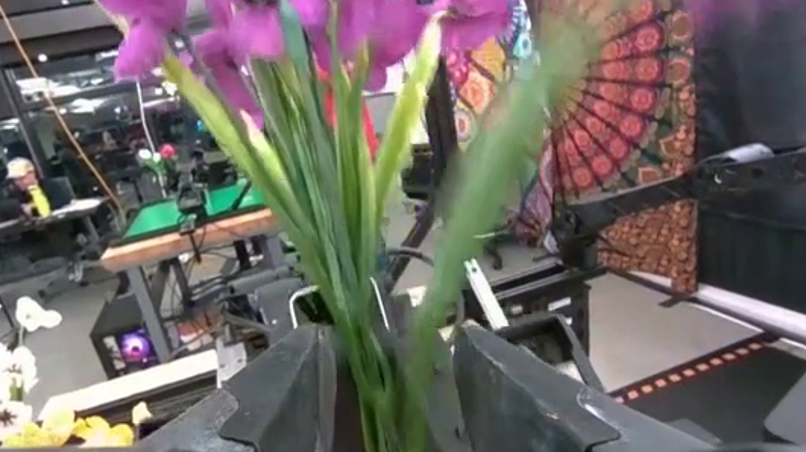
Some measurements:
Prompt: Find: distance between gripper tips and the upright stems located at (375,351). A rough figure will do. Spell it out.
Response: Three centimetres

